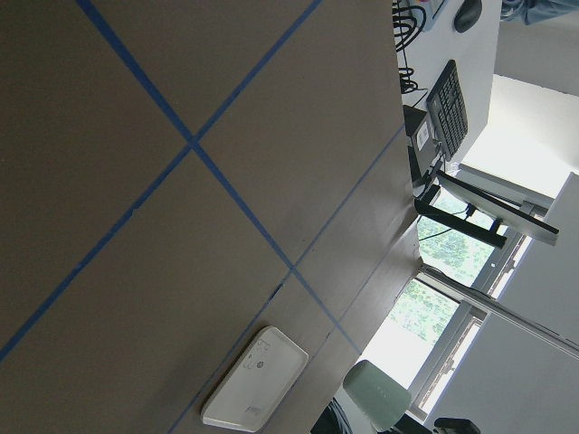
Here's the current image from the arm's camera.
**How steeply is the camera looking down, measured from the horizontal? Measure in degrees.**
32 deg

